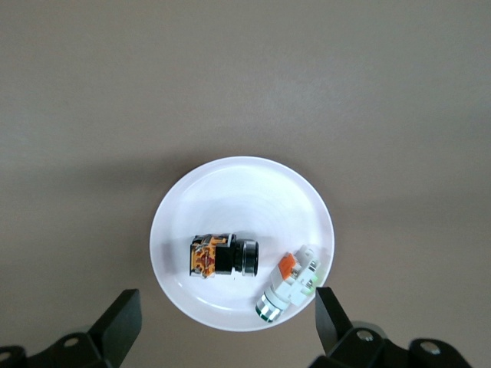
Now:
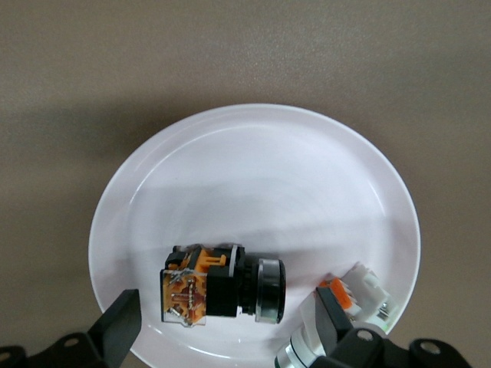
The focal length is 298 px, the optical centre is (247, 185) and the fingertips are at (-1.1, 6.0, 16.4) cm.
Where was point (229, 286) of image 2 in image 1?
[227, 252]
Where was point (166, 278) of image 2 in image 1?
[193, 249]
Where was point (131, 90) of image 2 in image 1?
[174, 149]
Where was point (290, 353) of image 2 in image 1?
[264, 299]
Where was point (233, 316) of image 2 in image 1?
[230, 272]
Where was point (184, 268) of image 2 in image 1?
[203, 243]
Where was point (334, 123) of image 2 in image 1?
[283, 167]
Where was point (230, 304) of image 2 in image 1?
[228, 264]
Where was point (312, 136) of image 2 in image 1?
[272, 172]
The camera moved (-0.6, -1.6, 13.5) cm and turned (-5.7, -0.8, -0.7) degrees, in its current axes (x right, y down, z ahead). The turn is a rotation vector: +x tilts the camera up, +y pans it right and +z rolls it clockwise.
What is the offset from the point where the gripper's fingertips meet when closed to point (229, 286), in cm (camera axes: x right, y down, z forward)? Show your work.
In image 1: (227, 252)
Lens distortion: small
Without the rotation = (227, 252) rotated by (5.7, 0.8, 0.7) degrees = (231, 221)
Parallax in y = 221 - 286 = -65 px
Pixels from centre = 221 - 185 = 36 px
Depth = (focal length * move down - pixels from centre * move ahead) / parallax = (298 * (-1.6) - 36 * 13.5) / (-65) = (-476.8 - 486) / (-65) = -962.8 / (-65) = 14.8 cm
Right of the camera = (x - centre x) * depth / focal length = (229 - 247) * 14.8 / 298 = -0.9 cm
Down from the camera = (y - centre y) * depth / focal length = (286 - 185) * 14.8 / 298 = 5.0 cm
Offset = (right, down, depth) - fingertips = (-0.9, 5.0, 14.8) - (-1.1, 6.0, 16.4) = (0.2, -1.0, -1.6) cm
Between the fingers? maybe
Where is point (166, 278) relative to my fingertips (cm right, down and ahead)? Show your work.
In image 1: (193, 249)
Lens distortion: small
Without the rotation = (193, 249) rotated by (5.7, 0.8, 0.7) degrees = (198, 218)
Parallax in y = 218 - 278 = -60 px
Pixels from centre = 218 - 185 = 33 px
Depth = (focal length * move down - pixels from centre * move ahead) / parallax = (298 * (-1.6) - 33 * 13.5) / (-60) = (-476.8 - 445.5) / (-60) = -922.3 / (-60) = 15.4 cm
Right of the camera = (x - centre x) * depth / focal length = (166 - 247) * 15.4 / 298 = -4.2 cm
Down from the camera = (y - centre y) * depth / focal length = (278 - 185) * 15.4 / 298 = 4.8 cm
Offset = (right, down, depth) - fingertips = (-4.2, 4.8, 15.4) - (-1.1, 6.0, 16.4) = (-3.1, -1.2, -1.0) cm
Between the fingers? maybe
